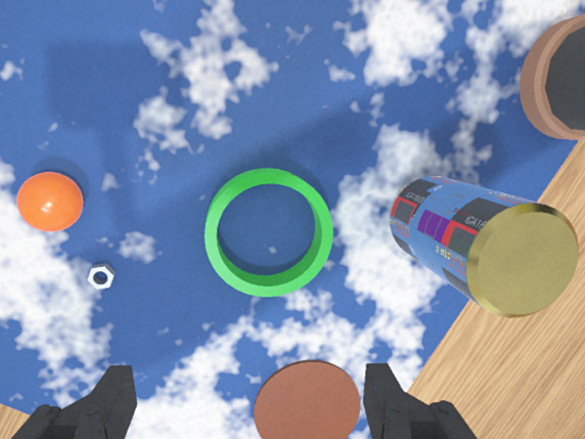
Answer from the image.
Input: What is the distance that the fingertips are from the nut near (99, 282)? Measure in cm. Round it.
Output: 21 centimetres.
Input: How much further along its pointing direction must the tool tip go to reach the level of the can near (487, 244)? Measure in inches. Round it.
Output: 3 inches or so.
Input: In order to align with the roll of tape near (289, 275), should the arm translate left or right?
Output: That's right.
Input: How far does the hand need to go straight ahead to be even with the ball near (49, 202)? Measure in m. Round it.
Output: Approximately 0.14 metres.
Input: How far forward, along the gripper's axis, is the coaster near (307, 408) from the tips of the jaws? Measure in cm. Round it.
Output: 17 centimetres in the pointing direction.
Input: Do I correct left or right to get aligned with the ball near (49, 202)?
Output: Left, I think.
